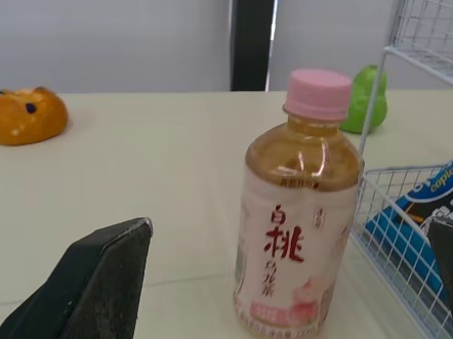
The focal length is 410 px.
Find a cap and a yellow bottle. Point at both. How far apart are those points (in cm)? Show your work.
Cap: at (318, 93), depth ≈ 18.2 cm
Yellow bottle: at (303, 168), depth ≈ 18.8 cm
Difference in the image plane ≈ 3.4 cm
Depth difference = 18.8 - 18.2 = 0.6 cm
Distance = sqrt(difference in the image plane^2 + depth difference^2) = sqrt(3.4^2 + 0.6^2) = 3.5 cm
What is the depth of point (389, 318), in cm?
26.5
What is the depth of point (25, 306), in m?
0.064
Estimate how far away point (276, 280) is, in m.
0.217
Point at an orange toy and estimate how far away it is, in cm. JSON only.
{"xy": [19, 117], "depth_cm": 41.7}
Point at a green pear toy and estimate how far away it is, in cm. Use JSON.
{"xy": [363, 83], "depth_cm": 49.4}
